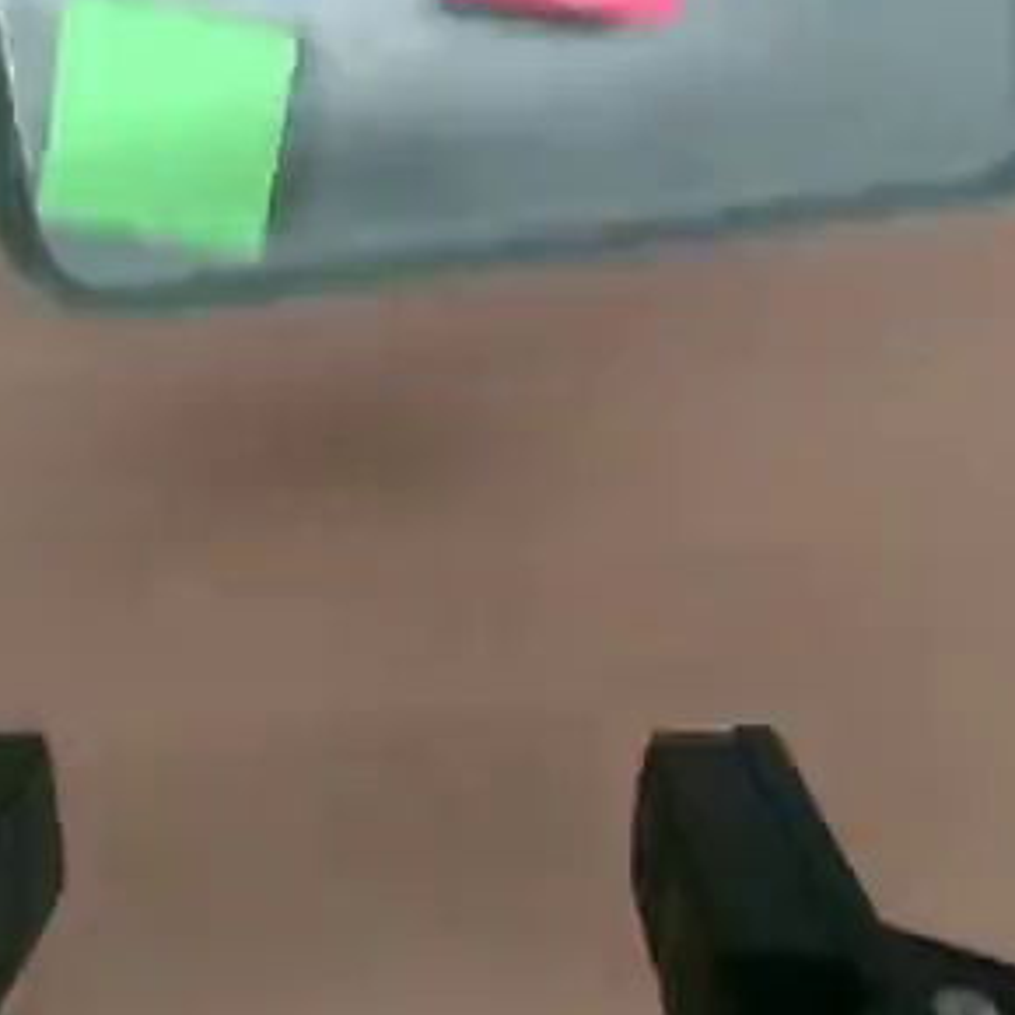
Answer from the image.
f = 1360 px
<question>Find the true width of the green square foam block at x=166, y=134. Answer in centimetres. Answer in a sentence.</question>
<answer>A grasp on the green square foam block at x=166, y=134 requires a jaw opening of about 6.0 cm.</answer>
<question>Along the viewing direction, how far away is the green square foam block at x=166, y=134 (centimetres)? Answer in a sentence.</question>
<answer>Judging by eye, the green square foam block at x=166, y=134 is 35.7 cm from the camera.</answer>
